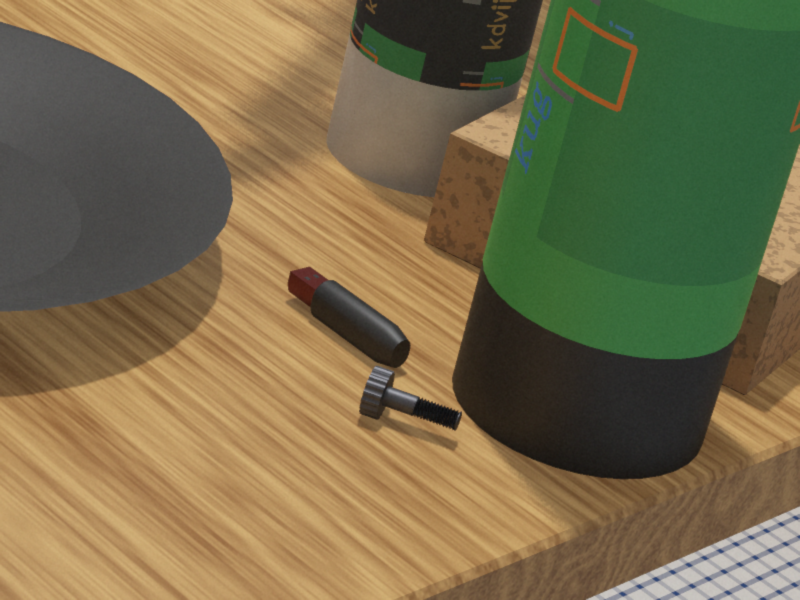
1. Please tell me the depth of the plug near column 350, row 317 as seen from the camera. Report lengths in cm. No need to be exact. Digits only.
74
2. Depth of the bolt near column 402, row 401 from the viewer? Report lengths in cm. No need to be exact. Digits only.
71
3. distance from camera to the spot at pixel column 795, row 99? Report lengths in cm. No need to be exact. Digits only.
67
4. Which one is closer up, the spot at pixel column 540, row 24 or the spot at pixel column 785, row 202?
spot at pixel column 785, row 202
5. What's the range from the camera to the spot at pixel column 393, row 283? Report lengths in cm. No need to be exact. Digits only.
79
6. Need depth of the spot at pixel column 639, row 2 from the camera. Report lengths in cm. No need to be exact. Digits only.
65
